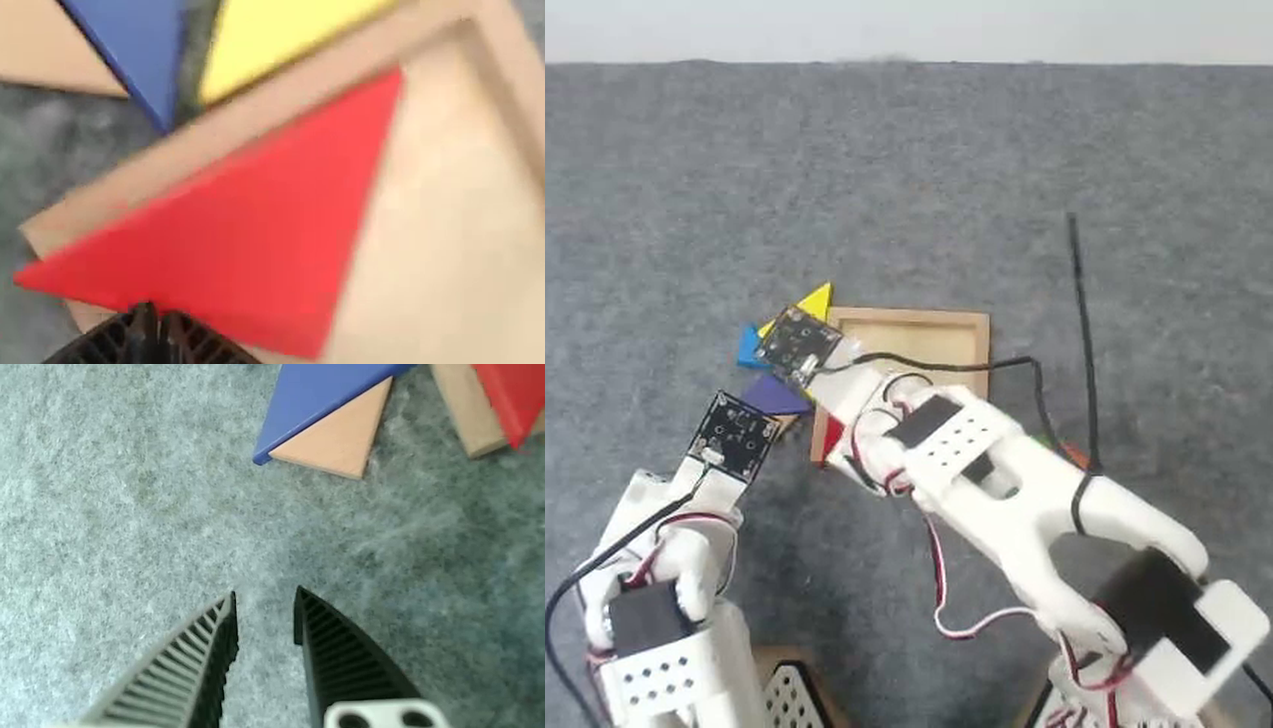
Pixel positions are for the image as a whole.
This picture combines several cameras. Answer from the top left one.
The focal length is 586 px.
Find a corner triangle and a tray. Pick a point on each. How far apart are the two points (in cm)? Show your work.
Corner triangle: at (229, 243), depth ~ 13.0 cm
Tray: at (504, 52), depth ~ 13.6 cm
Difference in the image plane ~ 7.7 cm
Depth difference = 13.6 - 13.0 = 0.6 cm
Total distance = sqrt(difference in the image plane**2 + depth difference**2) = sqrt(7.7**2 + 0.6**2) = 7.7 cm
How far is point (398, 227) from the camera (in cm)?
14.2
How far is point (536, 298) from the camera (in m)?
0.15
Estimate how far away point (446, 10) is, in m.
0.14
